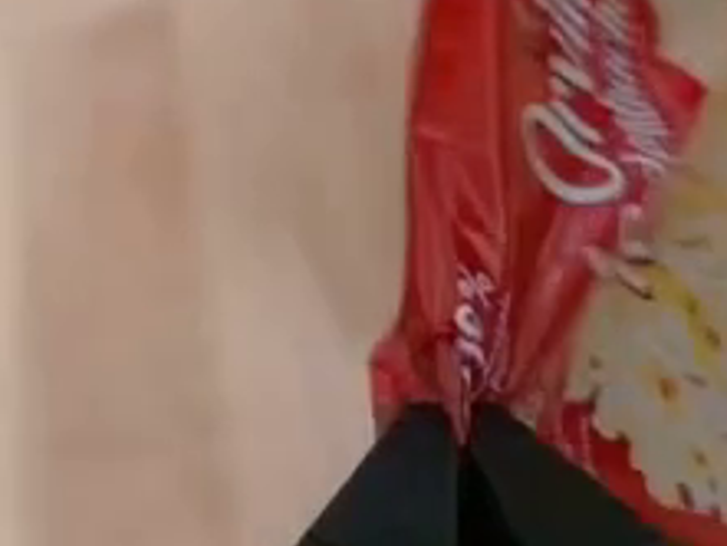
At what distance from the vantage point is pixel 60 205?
0.282m

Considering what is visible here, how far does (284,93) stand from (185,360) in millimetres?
80

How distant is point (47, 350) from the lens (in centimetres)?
25.7

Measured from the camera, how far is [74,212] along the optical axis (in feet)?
0.916

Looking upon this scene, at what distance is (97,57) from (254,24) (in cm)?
4.8

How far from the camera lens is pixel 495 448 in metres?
0.093

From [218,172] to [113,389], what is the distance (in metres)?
0.064

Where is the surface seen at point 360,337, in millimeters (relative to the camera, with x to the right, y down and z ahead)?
(-1, 14, 241)

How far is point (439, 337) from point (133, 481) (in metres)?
0.141

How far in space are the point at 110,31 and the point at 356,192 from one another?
0.103 m

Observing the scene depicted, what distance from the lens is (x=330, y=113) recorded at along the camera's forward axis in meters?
0.278

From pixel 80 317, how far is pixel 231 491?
6.4 centimetres

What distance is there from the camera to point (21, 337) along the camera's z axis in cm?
26.2

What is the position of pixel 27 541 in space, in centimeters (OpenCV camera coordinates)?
(-7.3, 5.9, 23.2)

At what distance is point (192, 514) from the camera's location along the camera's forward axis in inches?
8.91

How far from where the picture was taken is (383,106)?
0.276 meters

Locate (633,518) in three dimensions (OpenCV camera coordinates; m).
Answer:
(0.020, 0.018, 0.078)

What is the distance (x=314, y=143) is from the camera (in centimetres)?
27.4
